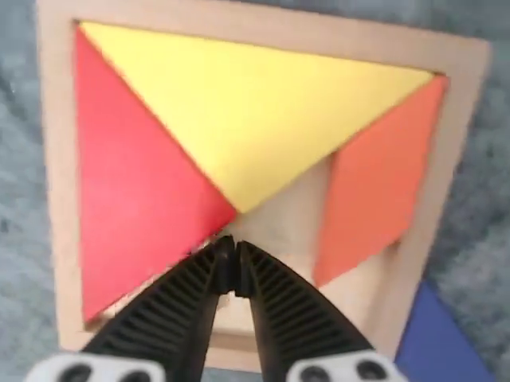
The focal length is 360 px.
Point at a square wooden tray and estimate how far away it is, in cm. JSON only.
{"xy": [263, 19], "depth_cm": 9.6}
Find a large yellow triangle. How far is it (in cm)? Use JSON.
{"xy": [248, 104], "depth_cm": 10.3}
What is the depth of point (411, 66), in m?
0.100
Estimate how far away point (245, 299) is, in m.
0.132
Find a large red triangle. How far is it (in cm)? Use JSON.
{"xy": [131, 192], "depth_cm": 11.1}
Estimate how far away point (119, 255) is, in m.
0.119
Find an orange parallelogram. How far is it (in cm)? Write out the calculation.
Position in the image: (374, 176)
Edges: (331, 169), (418, 191)
Span in the image = √((418 − 331)² + (191 − 169)²) = 90 px
Physical span ≈ 2.8 cm
Distance = focal length × physical span ÷ span in the image = 360 × 2.8 ÷ 90 = 11.2 cm
